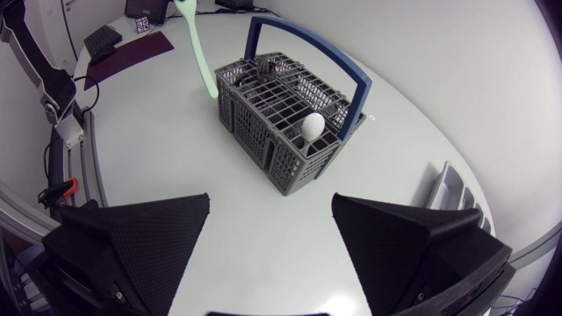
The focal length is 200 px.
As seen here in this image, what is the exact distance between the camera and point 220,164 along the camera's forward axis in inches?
13.36

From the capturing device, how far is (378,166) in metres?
0.388

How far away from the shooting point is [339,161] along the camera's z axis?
38.1cm

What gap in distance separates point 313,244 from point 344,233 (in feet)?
0.728

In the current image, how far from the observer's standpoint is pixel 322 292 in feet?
0.769

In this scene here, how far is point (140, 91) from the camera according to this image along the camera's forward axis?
42.1cm

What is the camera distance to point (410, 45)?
0.493 metres

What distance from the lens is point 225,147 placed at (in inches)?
14.23

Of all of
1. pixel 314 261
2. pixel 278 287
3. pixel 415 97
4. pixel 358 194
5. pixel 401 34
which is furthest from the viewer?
pixel 415 97

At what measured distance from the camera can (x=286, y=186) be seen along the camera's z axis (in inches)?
11.71

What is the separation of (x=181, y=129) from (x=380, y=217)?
38.6 cm

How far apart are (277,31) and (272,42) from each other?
0.135m

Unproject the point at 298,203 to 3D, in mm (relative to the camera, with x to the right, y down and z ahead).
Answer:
(41, 91, 318)

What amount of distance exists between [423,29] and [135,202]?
2.871 ft

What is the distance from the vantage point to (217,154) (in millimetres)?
350

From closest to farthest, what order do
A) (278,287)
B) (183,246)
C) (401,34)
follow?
(183,246) → (278,287) → (401,34)

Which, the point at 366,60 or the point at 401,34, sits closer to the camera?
the point at 401,34

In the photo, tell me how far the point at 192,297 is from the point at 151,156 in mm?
255

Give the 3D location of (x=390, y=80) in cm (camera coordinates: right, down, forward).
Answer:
(44.0, -25.4, 62.6)

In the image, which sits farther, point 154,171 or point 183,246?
point 154,171

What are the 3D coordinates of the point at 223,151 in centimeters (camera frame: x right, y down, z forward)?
(-9.0, 0.6, 35.6)

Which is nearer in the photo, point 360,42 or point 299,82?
point 299,82

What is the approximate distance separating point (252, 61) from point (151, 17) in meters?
0.827
